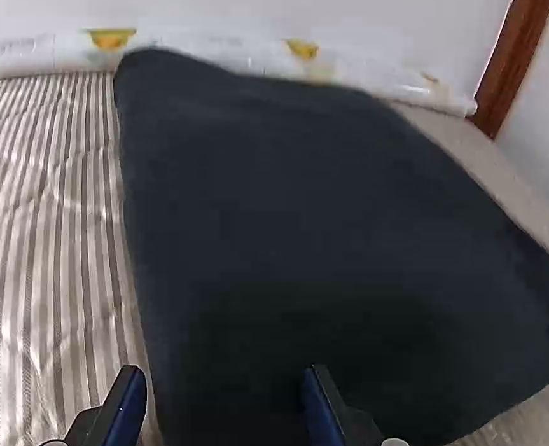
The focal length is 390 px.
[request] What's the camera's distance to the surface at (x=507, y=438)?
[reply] ~0.173 m
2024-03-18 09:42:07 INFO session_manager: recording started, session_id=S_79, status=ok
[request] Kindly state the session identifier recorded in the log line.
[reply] S_79
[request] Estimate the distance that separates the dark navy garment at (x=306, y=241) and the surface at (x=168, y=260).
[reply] ~0.058 m
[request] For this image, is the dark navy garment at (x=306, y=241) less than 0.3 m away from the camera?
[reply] yes
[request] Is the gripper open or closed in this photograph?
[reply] The gripper is open, with its two tips apart.
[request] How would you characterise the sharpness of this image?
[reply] Somewhat soft and blurry
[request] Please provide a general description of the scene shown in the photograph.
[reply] A large piece of dark navy or black fabric lies spread over a surface with a striped, light brown covering. Behind it runs a pale band with yellow motifs, and a brown vertical piece stands against a light wall at the upper right. Dark gripper tips are visible along the bottom edge.
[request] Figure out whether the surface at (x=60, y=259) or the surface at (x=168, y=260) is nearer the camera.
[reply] the surface at (x=168, y=260)
